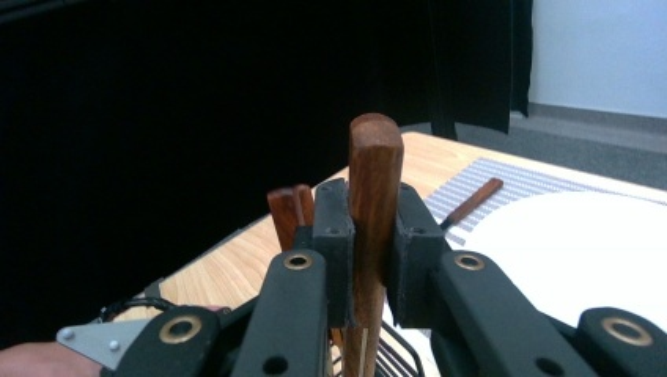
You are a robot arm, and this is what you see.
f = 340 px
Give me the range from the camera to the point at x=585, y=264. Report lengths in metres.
The camera sees the point at x=585, y=264 at a depth of 0.32 m.
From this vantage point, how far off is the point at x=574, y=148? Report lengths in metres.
The depth of the point at x=574, y=148 is 1.51 m.
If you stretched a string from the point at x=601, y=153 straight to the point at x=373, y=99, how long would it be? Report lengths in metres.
The segment joining the point at x=601, y=153 and the point at x=373, y=99 has a length of 0.99 m.
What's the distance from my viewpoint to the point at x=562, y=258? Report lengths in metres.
From the viewpoint of this photo, the point at x=562, y=258 is 0.33 m away.
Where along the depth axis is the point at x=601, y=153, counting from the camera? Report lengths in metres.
The point at x=601, y=153 has a depth from the camera of 1.43 m.
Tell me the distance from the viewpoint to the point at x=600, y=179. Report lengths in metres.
Judging by eye, the point at x=600, y=179 is 0.42 m from the camera.
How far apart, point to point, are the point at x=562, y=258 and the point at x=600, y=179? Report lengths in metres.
As the crow flies, the point at x=562, y=258 to the point at x=600, y=179 is 0.16 m.
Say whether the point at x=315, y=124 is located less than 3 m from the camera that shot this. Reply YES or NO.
YES
